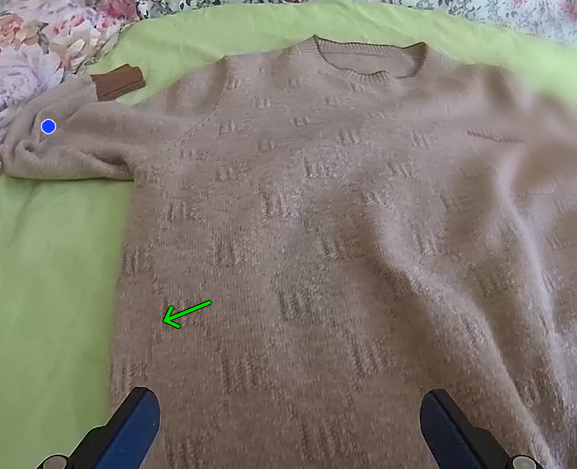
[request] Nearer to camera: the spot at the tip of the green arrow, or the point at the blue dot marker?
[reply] the spot at the tip of the green arrow
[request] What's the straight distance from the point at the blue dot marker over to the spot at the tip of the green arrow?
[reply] about 12.4 in
